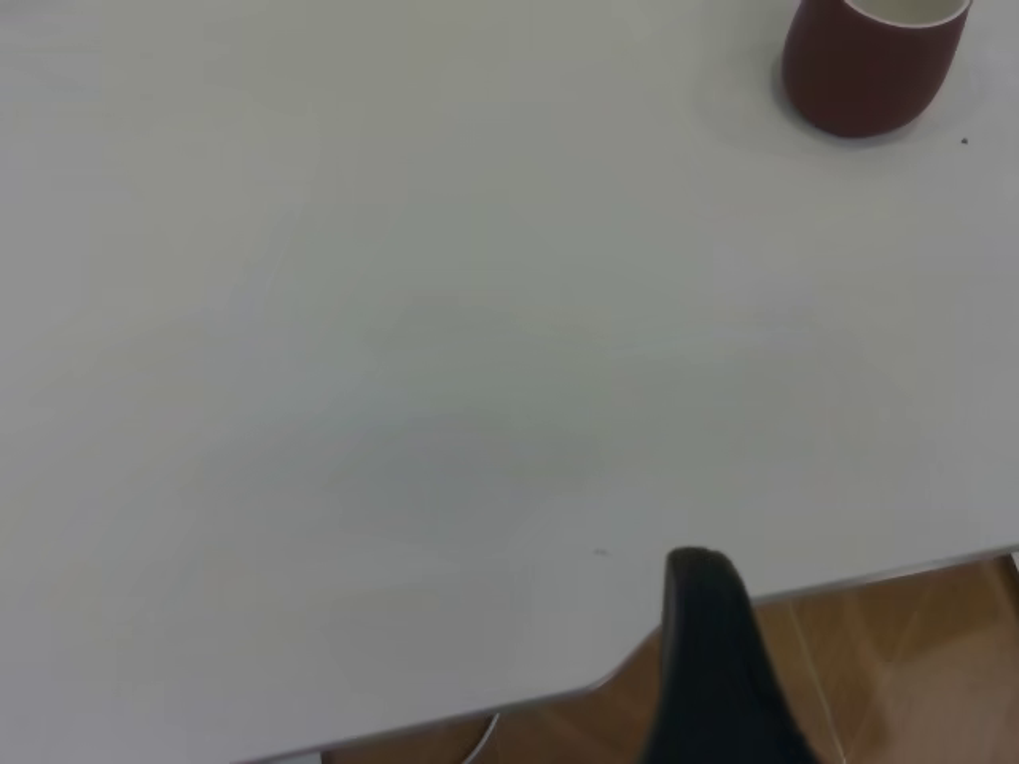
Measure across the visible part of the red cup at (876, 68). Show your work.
True size ≈ 9.5 cm
Edges: (782, 68), (949, 68)
Size in pixels = 949 - 782 = 167 px
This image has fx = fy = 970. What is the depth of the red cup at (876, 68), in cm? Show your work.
Depth = focal length * true size / size in pixels = 970 * 9.5 / 167 = 55.2 cm
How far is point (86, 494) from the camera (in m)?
0.499
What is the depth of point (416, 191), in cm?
58.1
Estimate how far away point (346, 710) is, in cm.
45.4
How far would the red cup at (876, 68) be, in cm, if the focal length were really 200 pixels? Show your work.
Depth = focal length * true size / size in pixels = 200 * 9.5 / 167 = 11.4 cm
